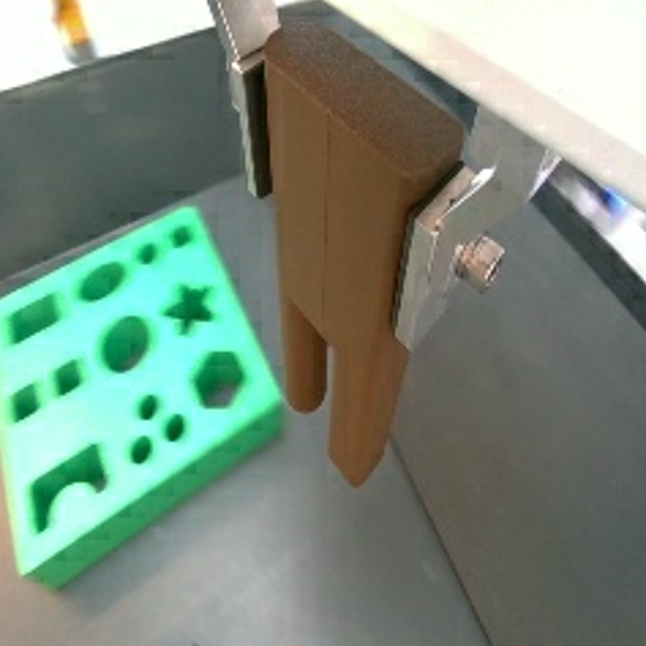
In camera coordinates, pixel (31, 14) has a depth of 0.524 meters.
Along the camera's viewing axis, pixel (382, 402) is 0.170 meters out.
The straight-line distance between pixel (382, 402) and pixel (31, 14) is 0.612 meters.
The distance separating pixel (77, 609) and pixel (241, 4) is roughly 0.396 meters.
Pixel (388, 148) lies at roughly 0.105 meters from the camera.
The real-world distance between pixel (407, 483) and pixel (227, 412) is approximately 0.182 meters.
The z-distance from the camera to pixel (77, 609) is 0.361 meters.
